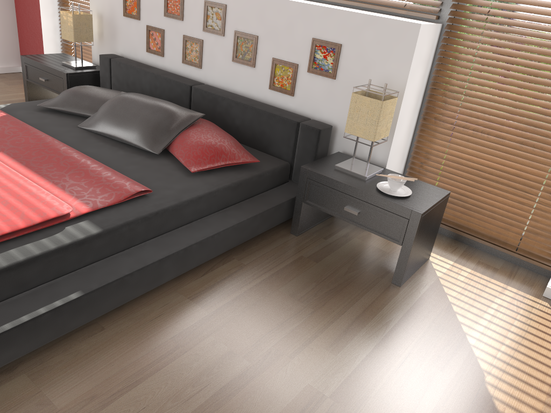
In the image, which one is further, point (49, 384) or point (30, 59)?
point (30, 59)

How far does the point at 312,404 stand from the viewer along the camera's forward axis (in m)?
1.70

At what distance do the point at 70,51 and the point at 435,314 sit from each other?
4395mm

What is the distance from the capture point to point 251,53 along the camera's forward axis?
3.13m

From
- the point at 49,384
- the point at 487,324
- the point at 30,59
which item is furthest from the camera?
the point at 30,59

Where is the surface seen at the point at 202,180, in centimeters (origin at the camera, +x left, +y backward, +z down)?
(39, -253, -14)

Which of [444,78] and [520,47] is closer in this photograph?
[520,47]

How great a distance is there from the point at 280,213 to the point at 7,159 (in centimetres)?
143

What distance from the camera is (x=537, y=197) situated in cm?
259

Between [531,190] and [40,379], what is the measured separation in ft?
8.17

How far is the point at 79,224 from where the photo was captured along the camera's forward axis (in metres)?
1.99

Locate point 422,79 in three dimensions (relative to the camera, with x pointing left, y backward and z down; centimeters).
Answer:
(-84, -271, -72)

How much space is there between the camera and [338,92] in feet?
9.25

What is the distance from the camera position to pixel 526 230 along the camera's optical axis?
104 inches

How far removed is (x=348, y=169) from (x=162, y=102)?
120 cm

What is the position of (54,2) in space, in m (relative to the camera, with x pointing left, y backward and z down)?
(2.21, -4.77, -2.04)

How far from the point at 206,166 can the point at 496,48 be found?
166 cm

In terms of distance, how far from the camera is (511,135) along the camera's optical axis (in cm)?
258

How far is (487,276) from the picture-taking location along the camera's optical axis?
2.62 meters

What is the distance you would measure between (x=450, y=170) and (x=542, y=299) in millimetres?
856

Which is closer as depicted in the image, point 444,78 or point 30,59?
point 444,78

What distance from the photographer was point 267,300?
2.19 metres

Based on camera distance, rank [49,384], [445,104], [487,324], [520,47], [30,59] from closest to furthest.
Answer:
[49,384] → [487,324] → [520,47] → [445,104] → [30,59]
